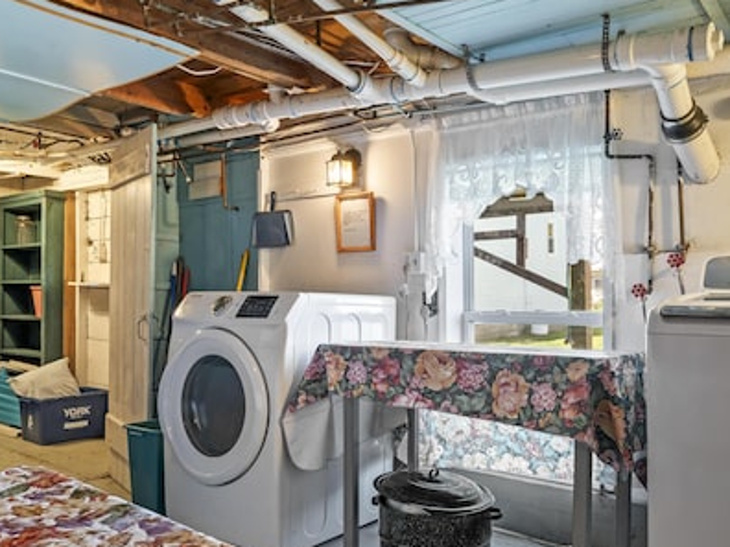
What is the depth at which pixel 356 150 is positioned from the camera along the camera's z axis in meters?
3.54

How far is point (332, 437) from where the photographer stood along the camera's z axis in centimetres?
276

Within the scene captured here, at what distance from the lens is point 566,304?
292 centimetres

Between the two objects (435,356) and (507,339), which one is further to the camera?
(507,339)

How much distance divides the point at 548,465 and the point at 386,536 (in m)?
0.85

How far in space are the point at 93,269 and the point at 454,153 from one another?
11.9 feet

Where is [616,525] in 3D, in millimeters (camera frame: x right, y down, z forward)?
(964, 968, 2327)

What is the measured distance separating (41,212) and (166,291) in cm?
184

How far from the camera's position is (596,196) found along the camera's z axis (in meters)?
2.69

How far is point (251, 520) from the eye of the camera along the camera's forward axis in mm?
2704

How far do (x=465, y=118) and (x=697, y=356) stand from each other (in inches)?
68.9

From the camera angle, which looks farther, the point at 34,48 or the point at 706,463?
the point at 34,48

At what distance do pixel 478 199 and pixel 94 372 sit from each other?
3.93 m

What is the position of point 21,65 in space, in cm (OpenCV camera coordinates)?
(-129, -78, 249)

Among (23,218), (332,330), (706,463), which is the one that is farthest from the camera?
(23,218)

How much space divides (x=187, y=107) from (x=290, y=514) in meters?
2.24

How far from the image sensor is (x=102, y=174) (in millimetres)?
5213

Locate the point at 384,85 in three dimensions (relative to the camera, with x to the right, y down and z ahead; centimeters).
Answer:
(9, -79, 272)

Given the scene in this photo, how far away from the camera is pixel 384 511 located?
2450mm

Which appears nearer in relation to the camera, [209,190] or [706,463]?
[706,463]

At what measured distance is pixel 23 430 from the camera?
499 centimetres

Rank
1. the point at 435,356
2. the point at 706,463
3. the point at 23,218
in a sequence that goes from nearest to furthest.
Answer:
the point at 706,463, the point at 435,356, the point at 23,218

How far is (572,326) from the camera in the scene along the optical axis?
114 inches
